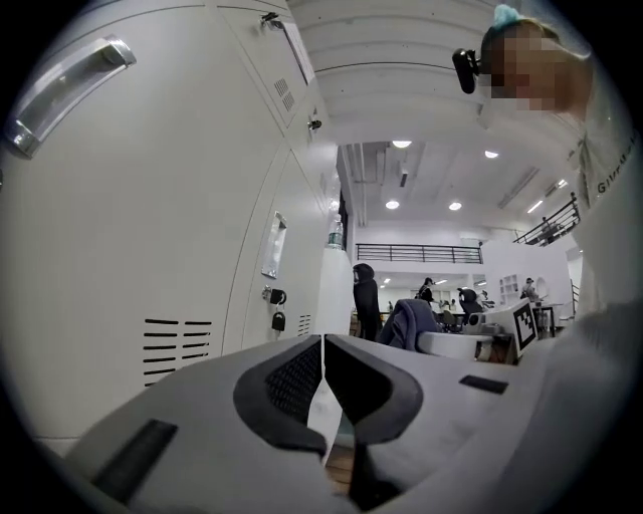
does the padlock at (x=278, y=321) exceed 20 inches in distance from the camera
Nope.
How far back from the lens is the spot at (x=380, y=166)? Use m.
4.178
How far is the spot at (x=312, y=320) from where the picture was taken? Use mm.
430
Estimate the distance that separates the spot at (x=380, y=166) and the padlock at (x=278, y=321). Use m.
5.304
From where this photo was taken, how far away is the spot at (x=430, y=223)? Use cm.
594.0
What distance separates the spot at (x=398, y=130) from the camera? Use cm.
113.0
